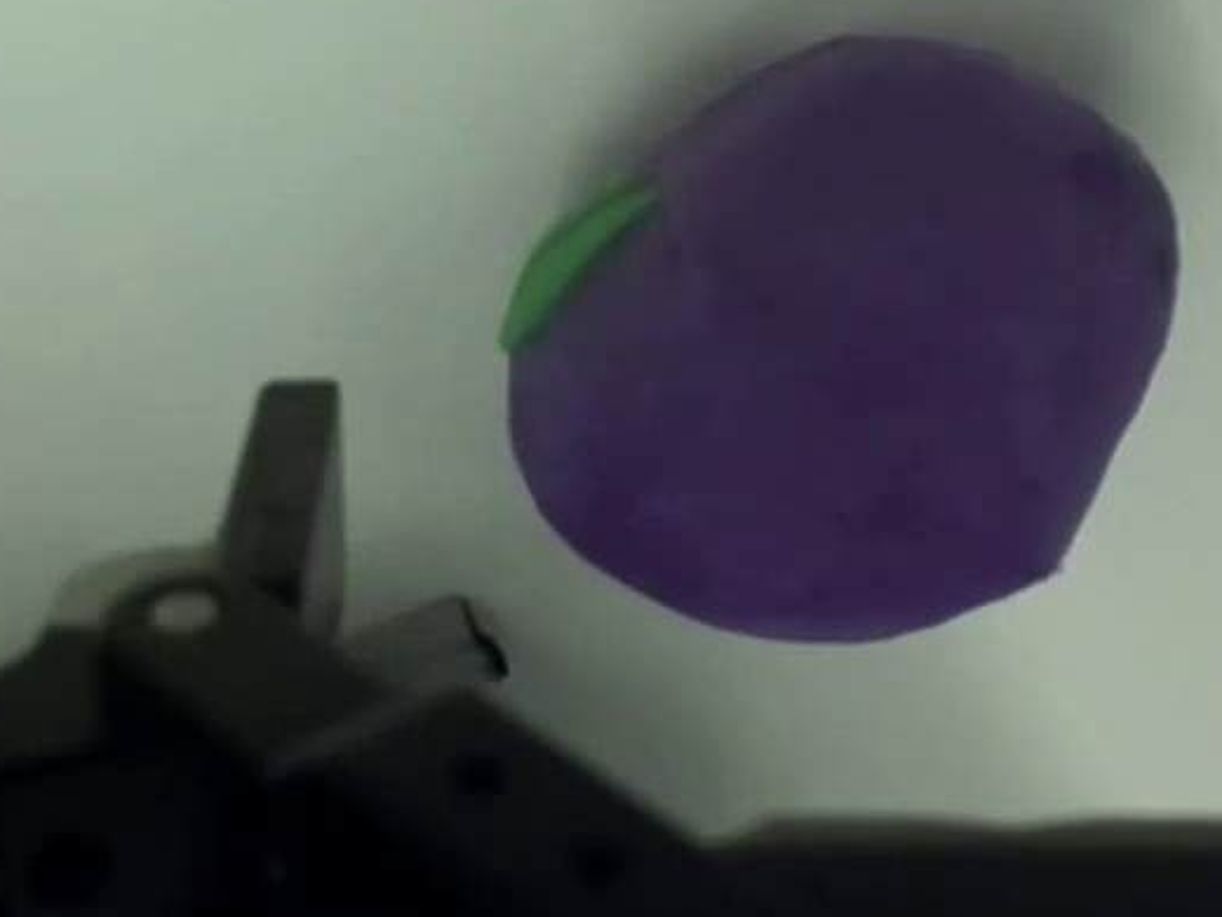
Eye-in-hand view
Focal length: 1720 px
true width of the purple plushy: 6.3 cm
